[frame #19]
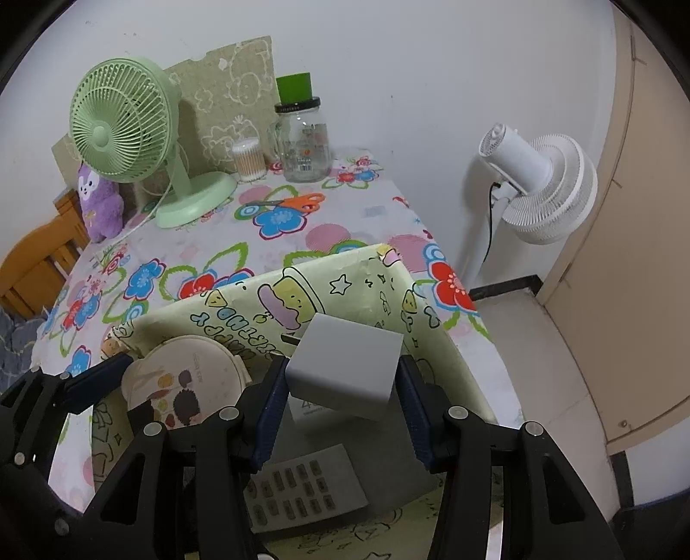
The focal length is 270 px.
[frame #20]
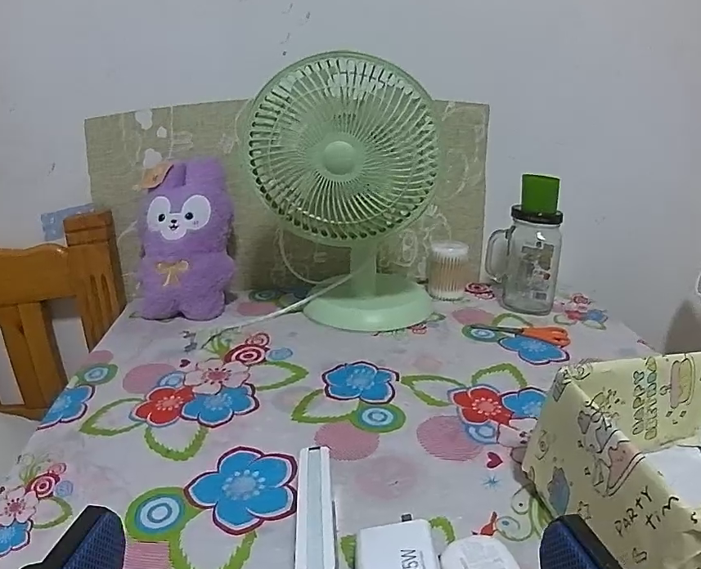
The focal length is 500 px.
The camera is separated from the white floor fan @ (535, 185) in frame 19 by 41 cm.
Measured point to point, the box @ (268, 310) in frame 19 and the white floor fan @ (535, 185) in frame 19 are 57 cm apart.
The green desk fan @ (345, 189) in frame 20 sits 52 cm from the camera.
